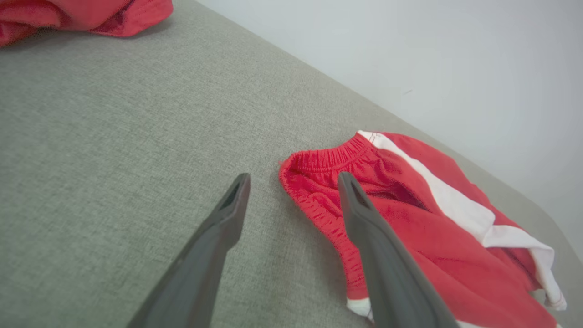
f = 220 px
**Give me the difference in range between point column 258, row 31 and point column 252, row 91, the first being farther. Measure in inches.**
Roughly 9.5in.

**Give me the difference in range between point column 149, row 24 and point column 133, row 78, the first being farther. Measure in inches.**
Roughly 1.2in.

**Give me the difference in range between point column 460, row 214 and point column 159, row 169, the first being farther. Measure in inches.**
Roughly 1.9in.

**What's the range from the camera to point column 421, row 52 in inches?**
It's about 17.3in away.

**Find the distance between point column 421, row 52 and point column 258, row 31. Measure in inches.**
Just about 13.4in.

